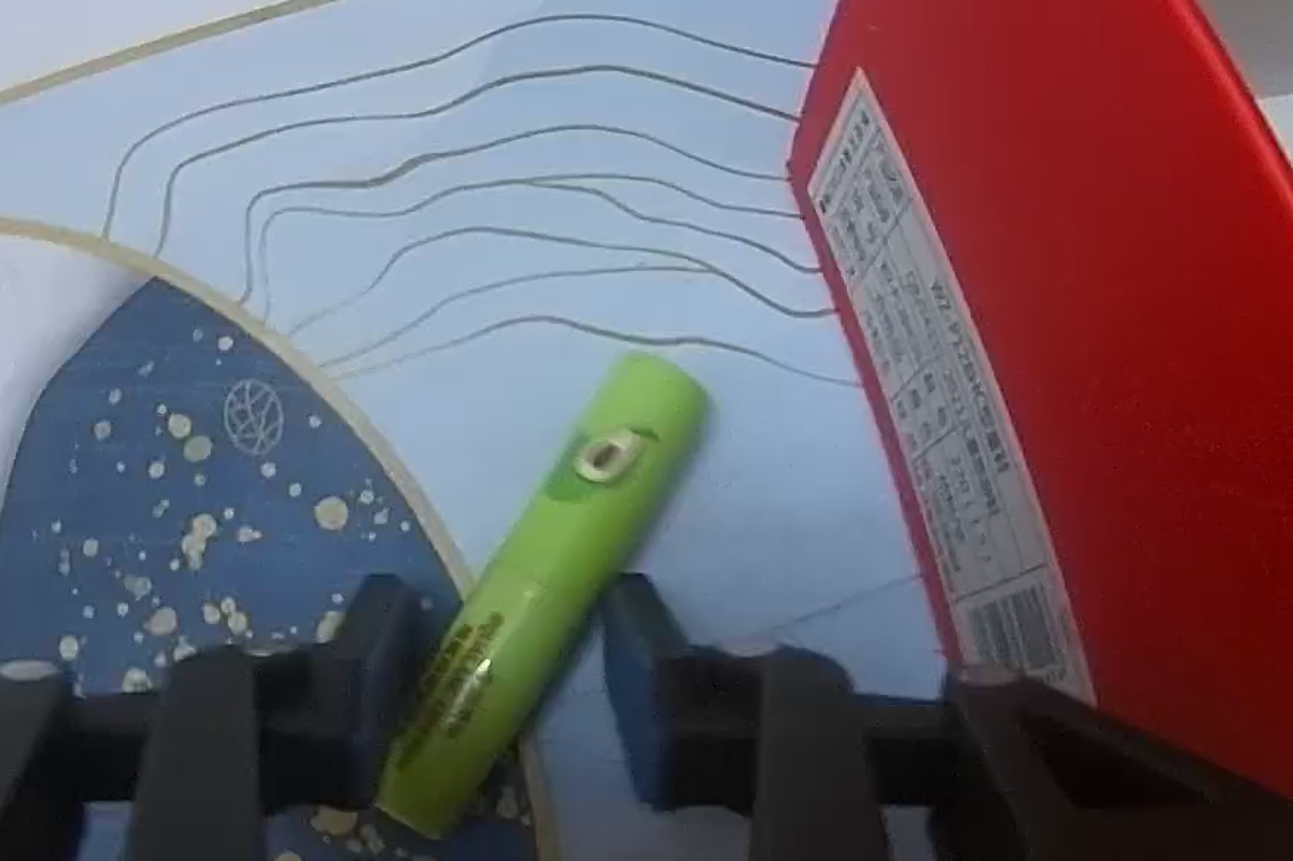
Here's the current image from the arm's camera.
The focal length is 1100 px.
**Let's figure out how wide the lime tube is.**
0.6 inches.

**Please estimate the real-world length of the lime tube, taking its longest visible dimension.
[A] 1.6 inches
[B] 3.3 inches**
B

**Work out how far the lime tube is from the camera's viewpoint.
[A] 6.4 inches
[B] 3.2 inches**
A

